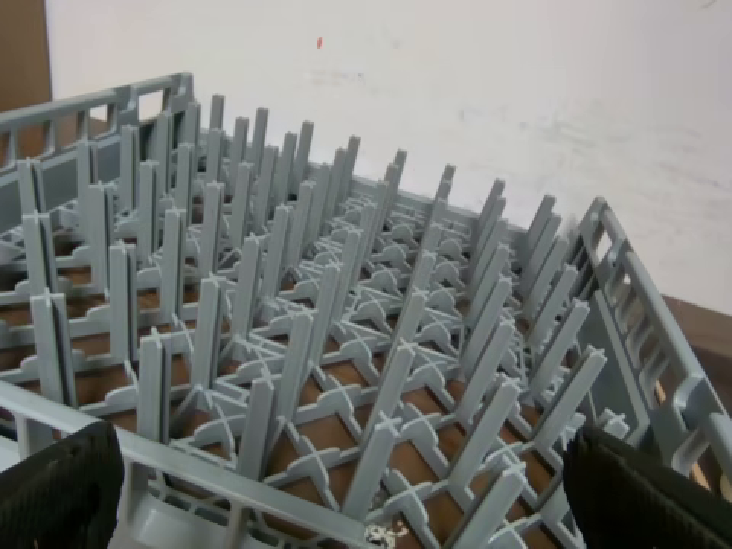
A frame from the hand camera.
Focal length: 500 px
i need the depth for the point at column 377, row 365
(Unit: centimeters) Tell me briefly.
From the lens, the point at column 377, row 365 is about 35.3 cm away.

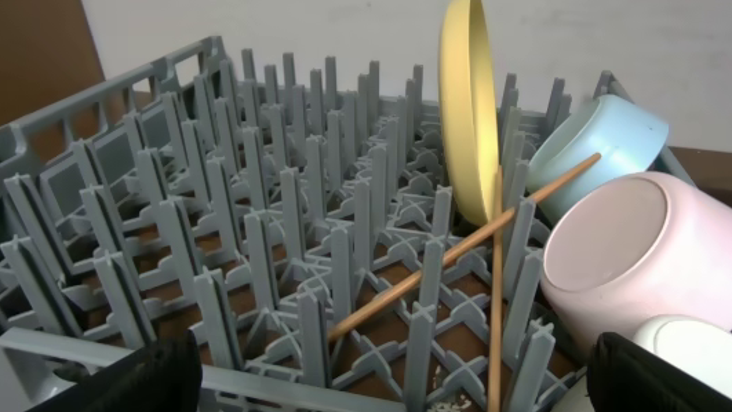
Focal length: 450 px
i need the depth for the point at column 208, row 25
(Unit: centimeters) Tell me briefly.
From the lens, the point at column 208, row 25 is about 60.5 cm away.

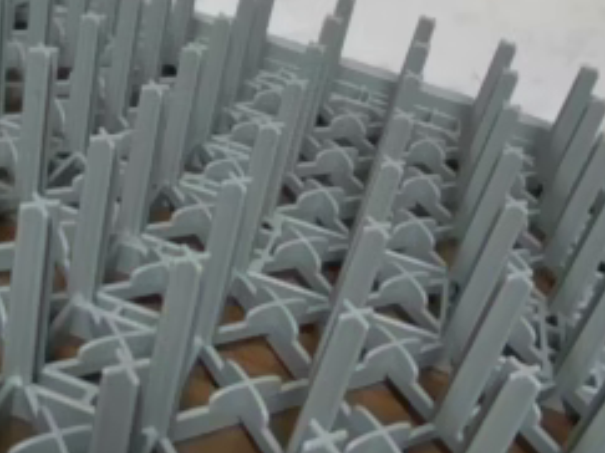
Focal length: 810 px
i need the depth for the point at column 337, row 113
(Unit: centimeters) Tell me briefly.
From the lens, the point at column 337, row 113 is about 54.2 cm away.

